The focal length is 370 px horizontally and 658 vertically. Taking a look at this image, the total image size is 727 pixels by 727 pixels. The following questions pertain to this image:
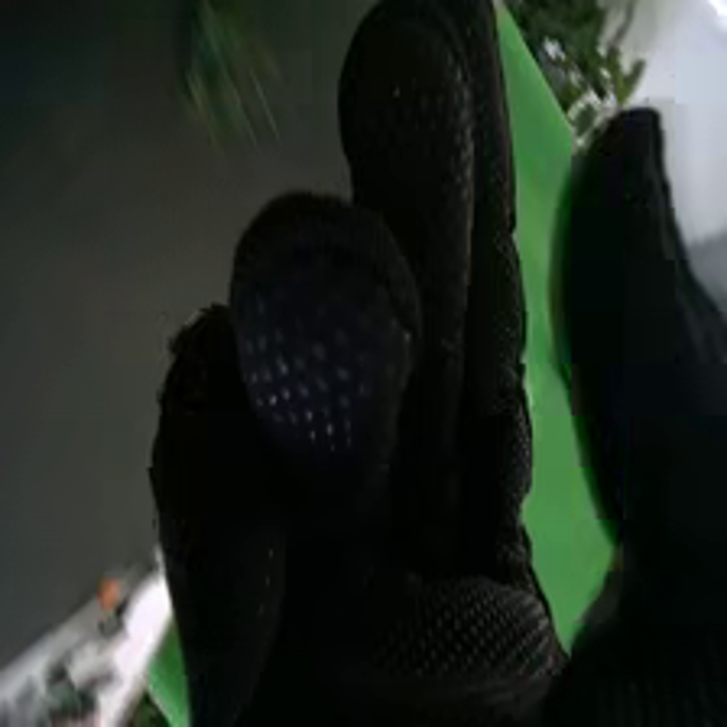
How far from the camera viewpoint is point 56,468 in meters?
0.145

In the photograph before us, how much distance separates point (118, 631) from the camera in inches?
10.70

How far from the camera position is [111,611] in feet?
0.808

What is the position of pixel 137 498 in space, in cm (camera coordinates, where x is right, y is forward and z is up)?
(-13.2, 21.0, -4.4)

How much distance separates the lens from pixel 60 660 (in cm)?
21.0

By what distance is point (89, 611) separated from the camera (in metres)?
0.215

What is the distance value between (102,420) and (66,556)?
0.050 meters

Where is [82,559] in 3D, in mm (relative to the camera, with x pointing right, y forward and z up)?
(-144, 185, -57)

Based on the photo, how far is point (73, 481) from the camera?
0.513 feet

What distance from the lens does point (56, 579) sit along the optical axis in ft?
0.564

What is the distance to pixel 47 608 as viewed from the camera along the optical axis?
174 mm

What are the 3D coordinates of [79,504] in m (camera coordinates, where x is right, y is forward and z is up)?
(-0.131, 0.166, -0.037)

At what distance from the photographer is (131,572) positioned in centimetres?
24.6

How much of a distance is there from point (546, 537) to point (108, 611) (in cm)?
115.5
